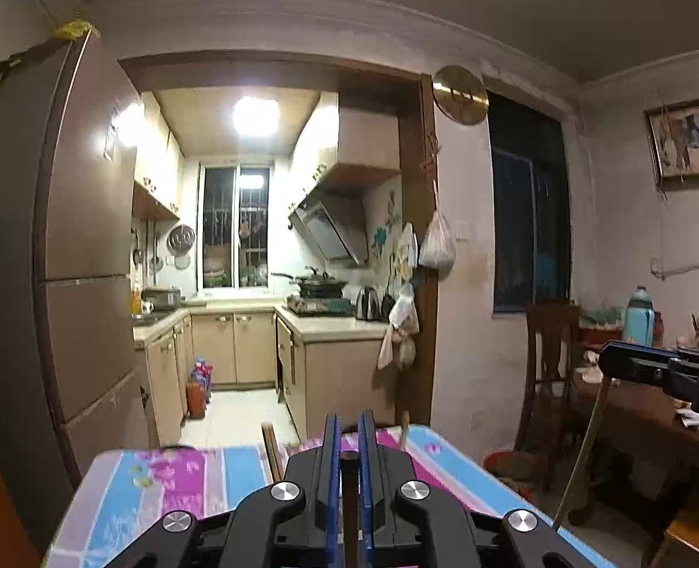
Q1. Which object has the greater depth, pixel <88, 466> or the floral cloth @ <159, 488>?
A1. pixel <88, 466>

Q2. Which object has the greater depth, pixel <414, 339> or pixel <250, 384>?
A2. pixel <250, 384>

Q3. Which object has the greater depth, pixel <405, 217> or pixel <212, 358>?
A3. pixel <212, 358>

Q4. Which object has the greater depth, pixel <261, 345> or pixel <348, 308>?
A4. pixel <261, 345>

